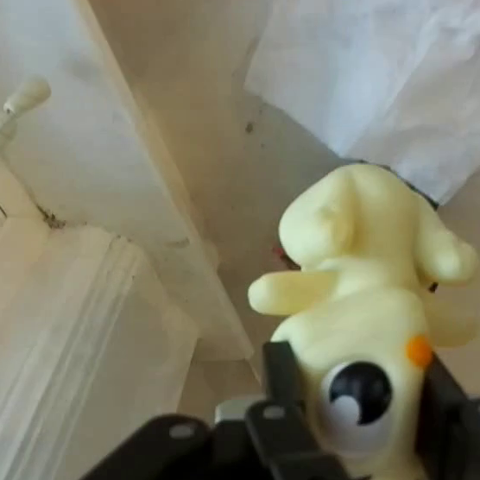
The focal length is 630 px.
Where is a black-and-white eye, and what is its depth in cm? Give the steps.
Pixel: (356, 388)
Opposite edges: (354, 362), (354, 454)
Size in pixels = 454 - 362 = 92 px
Actual size ~ 2.2 cm
Distance = focal length * actual size / size in pixels = 630 * 2.2 / 92 = 15.1 cm
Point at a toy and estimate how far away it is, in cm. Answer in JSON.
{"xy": [375, 249], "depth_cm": 16.7}
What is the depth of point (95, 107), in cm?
30.2
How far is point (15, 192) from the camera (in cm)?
34.7
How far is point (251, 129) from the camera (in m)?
0.378
